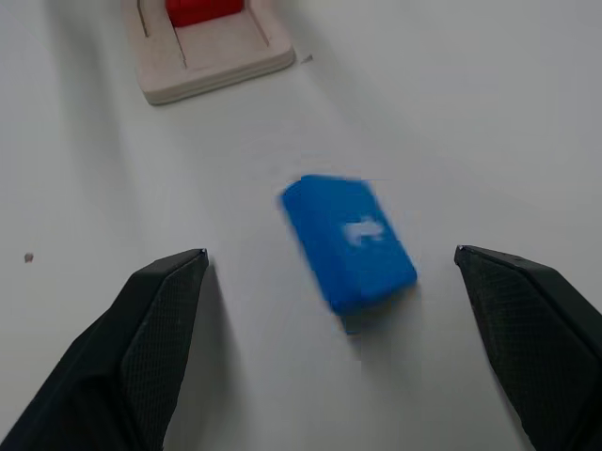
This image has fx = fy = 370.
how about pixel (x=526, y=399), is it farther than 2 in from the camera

Yes

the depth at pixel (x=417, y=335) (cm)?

9.6 cm

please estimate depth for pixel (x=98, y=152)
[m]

0.129 m

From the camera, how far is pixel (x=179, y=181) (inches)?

4.8 in

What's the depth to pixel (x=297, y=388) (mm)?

90 mm

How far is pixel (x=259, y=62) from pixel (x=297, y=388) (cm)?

11.8 cm

